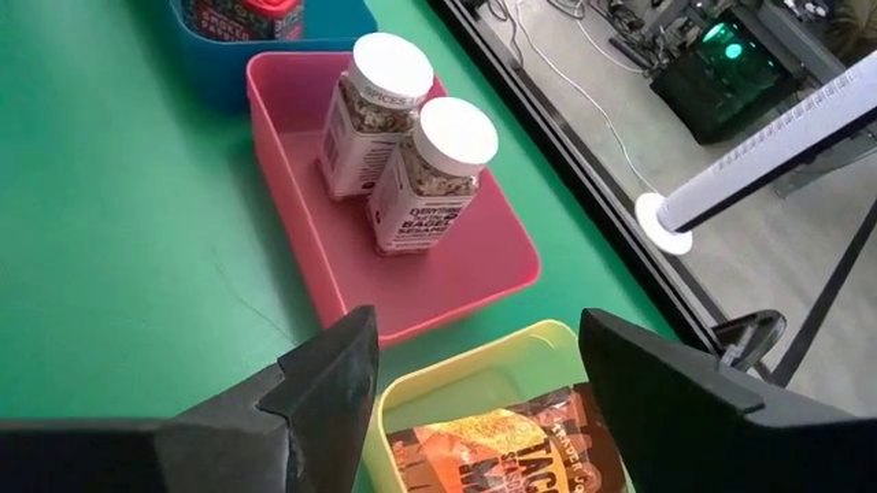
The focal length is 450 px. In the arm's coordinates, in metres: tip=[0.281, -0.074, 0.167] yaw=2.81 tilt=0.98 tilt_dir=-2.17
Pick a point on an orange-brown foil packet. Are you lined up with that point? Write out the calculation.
Orange-brown foil packet: pixel (535, 447)
Going straight down, the gripper lands at: (342, 442)
Offset right in the image: about 0.095 m
Offset up in the image: about -0.003 m
Image right, in the arm's axes = (cos(yaw), sin(yaw)) = (cos(2.81), sin(2.81)) = (-0.946, 0.326)
Image up, in the arm's axes = (-sin(yaw), cos(yaw)) = (-0.326, -0.946)
Move = offset right * image right + offset up * image up = 0.095 * (-0.946, 0.326) + (-0.003) * (-0.326, -0.946) = (-0.089, 0.034) m
Target = tip + move = (0.281, -0.074) + (-0.089, 0.034) = (0.192, -0.040) m
Length of the move = sqrt((-0.089)^2 + 0.034^2) = 0.095 m
Lined up (within 0.02 m)? 0.095 >= 0.02, so no
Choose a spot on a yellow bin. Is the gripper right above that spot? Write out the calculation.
Yellow bin: pixel (518, 367)
Going straight down, the gripper lands at: (342, 442)
Offset right in the image: about 0.099 m
Offset up in the image: about 0.047 m
Image right, in the arm's axes = (cos(yaw), sin(yaw)) = (cos(2.81), sin(2.81)) = (-0.946, 0.326)
Image up, in the arm's axes = (-sin(yaw), cos(yaw)) = (-0.326, -0.946)
Move = offset right * image right + offset up * image up = 0.099 * (-0.946, 0.326) + 0.047 * (-0.326, -0.946) = (-0.109, -0.012) m
Target = tip + move = (0.281, -0.074) + (-0.109, -0.012) = (0.172, -0.086) m
Length of the move = sqrt((-0.109)^2 + (-0.012)^2) = 0.110 m
Lined up (within 0.02 m)? 0.110 >= 0.02, so no
